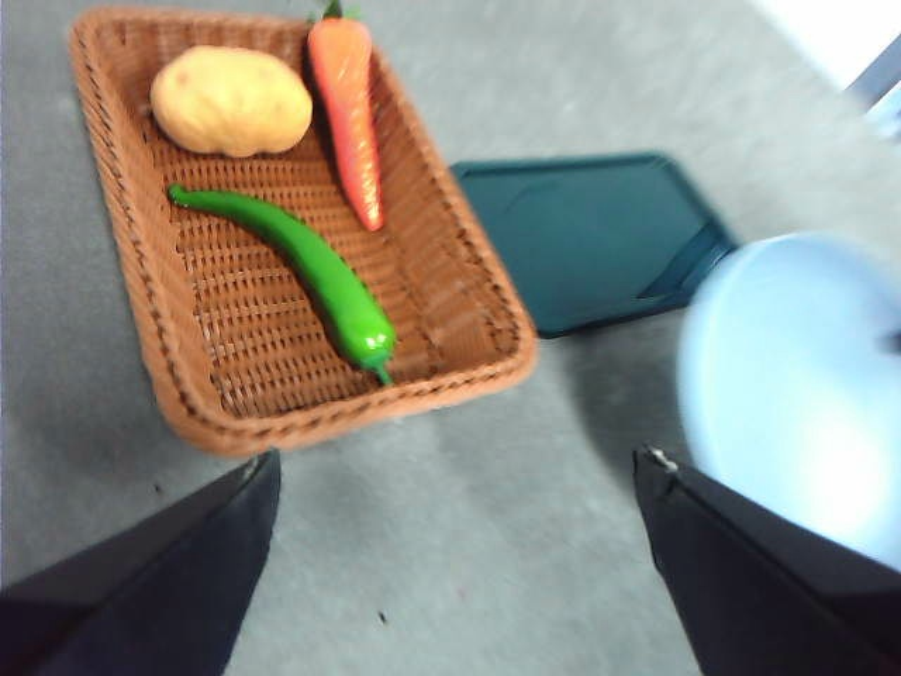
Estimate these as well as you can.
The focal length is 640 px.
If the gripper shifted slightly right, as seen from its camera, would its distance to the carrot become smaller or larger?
Larger.
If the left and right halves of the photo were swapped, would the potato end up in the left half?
No.
